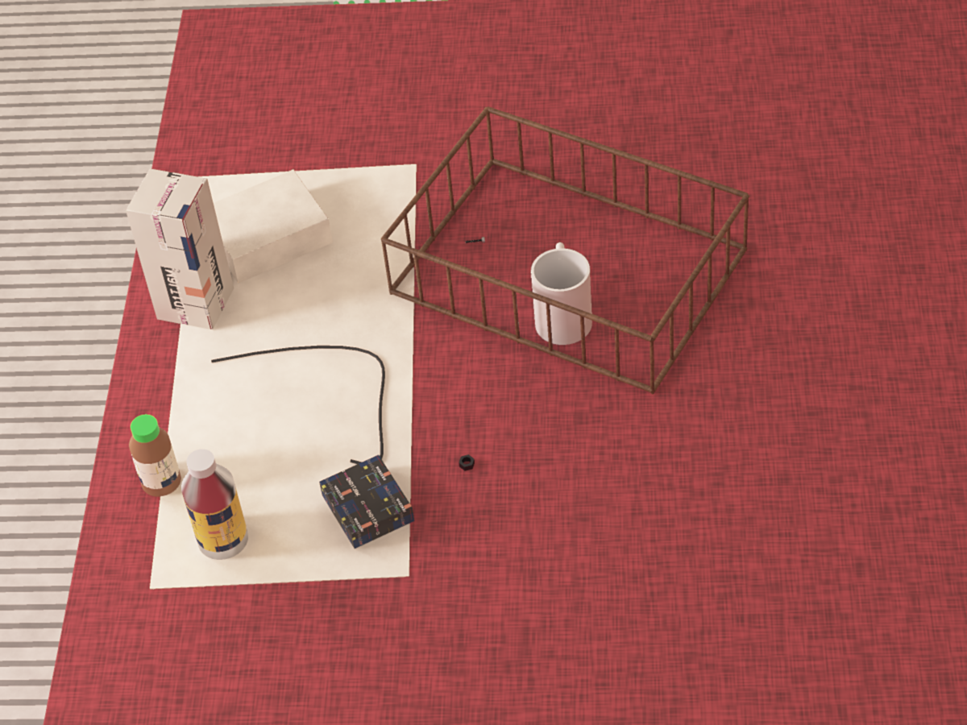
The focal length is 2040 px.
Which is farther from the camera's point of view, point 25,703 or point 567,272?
point 25,703

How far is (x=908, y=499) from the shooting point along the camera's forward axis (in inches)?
89.54

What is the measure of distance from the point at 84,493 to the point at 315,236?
1.07 metres

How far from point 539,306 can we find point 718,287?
0.23 metres

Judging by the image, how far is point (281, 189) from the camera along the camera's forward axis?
260.1 cm

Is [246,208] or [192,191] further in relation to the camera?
[246,208]

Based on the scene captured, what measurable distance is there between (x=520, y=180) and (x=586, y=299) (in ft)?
0.95

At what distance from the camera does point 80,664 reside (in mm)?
2209

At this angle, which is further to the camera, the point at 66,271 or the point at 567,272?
the point at 66,271

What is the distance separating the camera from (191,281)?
2.45 metres

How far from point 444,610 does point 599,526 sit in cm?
20.1

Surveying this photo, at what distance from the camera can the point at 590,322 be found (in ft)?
8.07

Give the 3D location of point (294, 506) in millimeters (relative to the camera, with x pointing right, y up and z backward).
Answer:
(-215, -164, -2327)

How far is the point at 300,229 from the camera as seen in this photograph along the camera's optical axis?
8.371 ft

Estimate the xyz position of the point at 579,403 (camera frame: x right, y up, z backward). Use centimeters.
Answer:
(11.3, -4.8, -239.7)

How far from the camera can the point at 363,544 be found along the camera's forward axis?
2.29m

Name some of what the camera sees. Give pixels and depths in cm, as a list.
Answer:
- bottle (213, 507): 221.3 cm

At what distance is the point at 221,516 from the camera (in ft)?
7.31
